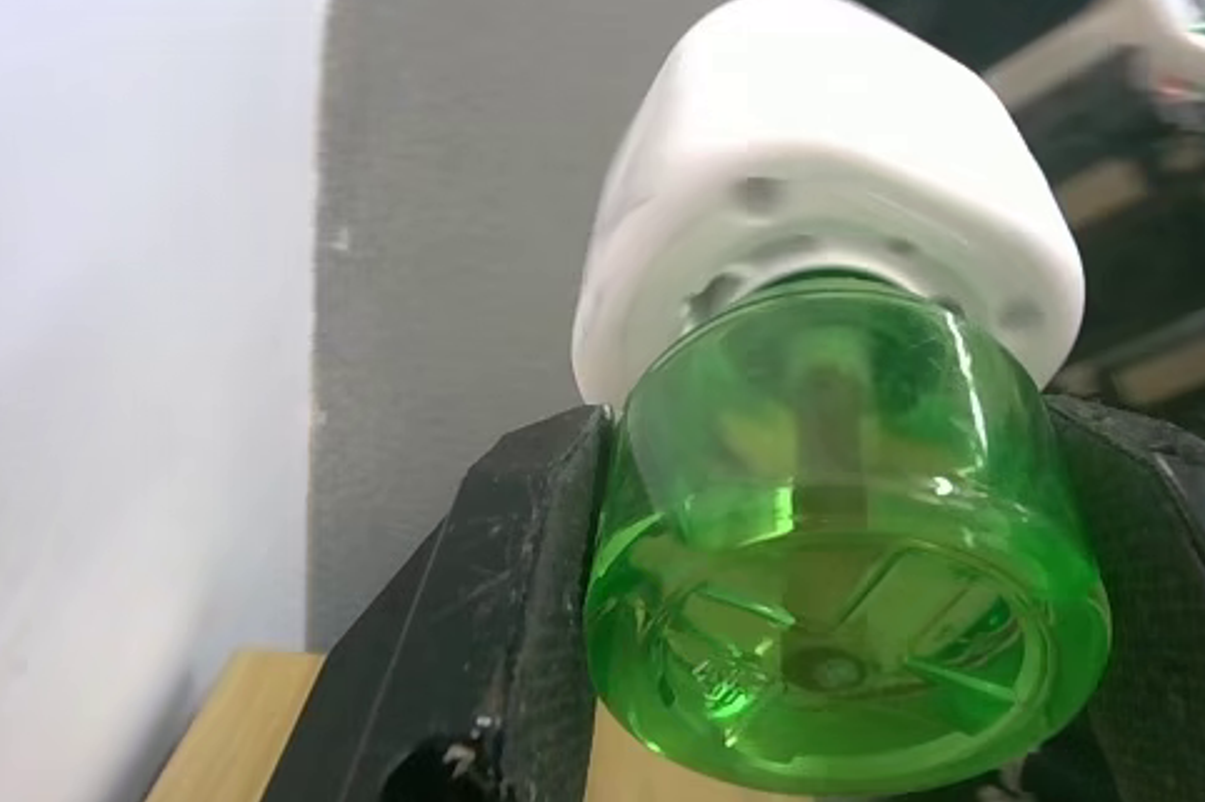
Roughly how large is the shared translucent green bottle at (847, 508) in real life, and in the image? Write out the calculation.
Physical span ≈ 4.5 cm
Endpoints: (847, 278), (847, 790)
Apparent span = 790 − 278 = 512 px
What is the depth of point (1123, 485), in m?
0.078
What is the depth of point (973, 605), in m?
0.078
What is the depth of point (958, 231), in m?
0.100
